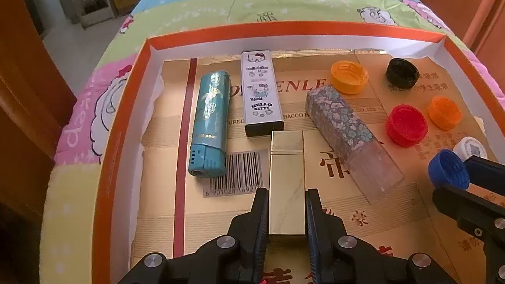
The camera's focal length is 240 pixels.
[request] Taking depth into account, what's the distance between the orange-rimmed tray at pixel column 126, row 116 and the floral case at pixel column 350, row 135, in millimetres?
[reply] Just about 146 mm.
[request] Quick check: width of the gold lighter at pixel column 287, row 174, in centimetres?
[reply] Around 1.8 cm across.
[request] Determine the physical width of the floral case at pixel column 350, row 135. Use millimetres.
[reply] It's about 25 mm across.
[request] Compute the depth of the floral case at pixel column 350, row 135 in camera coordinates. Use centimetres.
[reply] Close to 13.8 cm.
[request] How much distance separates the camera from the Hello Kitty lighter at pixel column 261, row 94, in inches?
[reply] 6.4 in from the camera.
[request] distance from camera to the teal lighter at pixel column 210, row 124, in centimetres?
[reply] The camera is 14.6 cm from the teal lighter at pixel column 210, row 124.
